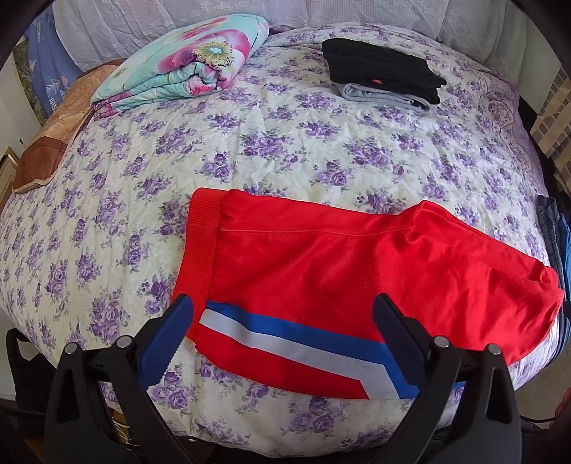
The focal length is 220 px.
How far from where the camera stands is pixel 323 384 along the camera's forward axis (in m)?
0.161

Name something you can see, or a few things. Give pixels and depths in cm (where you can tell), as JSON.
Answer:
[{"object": "brown quilt", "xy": [50, 143]}, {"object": "folded floral blanket", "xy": [186, 61], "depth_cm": 31.1}, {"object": "purple-flowered cover", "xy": [286, 143], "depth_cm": 31.3}]

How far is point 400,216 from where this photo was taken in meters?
0.229

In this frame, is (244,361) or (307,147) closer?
(244,361)

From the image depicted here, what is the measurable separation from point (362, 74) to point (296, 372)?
49.8cm

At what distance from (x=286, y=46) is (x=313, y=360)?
76.3cm

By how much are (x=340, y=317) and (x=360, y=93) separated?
440mm

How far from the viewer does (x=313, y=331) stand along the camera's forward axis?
0.187 metres

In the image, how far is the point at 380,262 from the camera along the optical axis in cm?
20.9

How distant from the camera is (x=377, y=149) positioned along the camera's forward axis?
308 mm

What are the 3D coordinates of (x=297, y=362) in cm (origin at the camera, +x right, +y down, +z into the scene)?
(1.3, 11.4, 17.3)

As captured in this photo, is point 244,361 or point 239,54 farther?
point 239,54

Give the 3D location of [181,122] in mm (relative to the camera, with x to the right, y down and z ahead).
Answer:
(-181, -202, 328)

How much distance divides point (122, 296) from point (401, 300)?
0.997 feet

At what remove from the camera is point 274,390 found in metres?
0.169

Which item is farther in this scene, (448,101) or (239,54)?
(448,101)

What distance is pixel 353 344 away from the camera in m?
0.178

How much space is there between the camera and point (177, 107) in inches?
14.27
